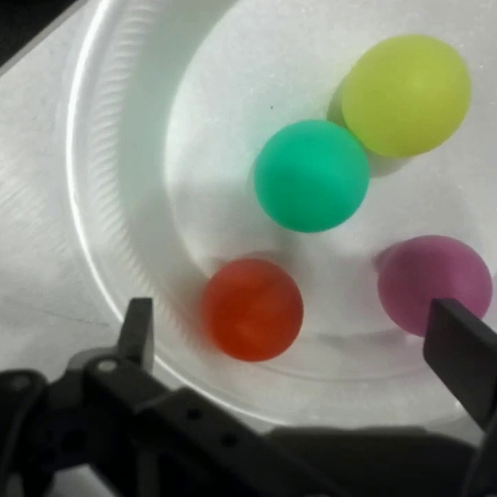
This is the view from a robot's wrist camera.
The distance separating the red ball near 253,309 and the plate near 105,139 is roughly 8.2cm.
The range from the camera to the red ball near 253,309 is 18.8cm.
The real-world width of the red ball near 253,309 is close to 4.0cm.
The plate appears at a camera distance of 17.8cm.
